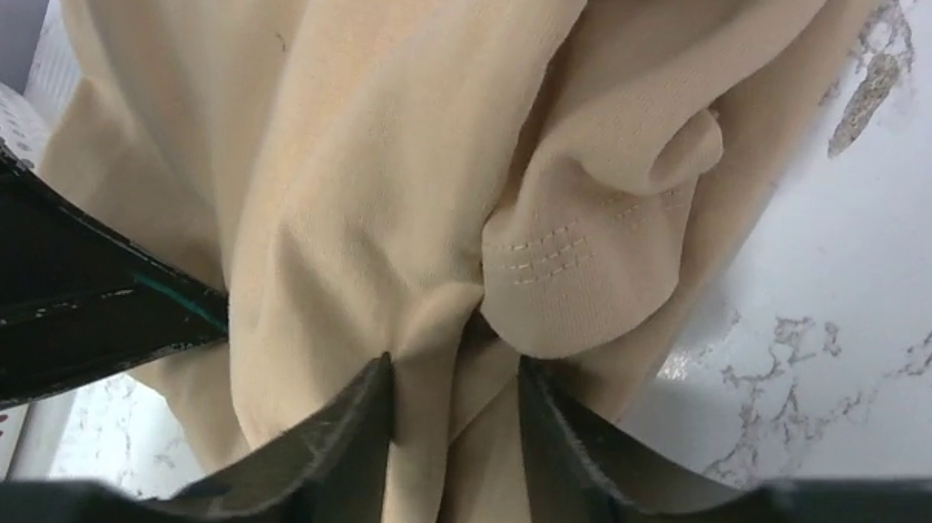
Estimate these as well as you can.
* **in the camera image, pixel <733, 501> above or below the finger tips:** below
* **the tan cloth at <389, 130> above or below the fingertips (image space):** above
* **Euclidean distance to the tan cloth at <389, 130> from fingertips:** 2.4 inches
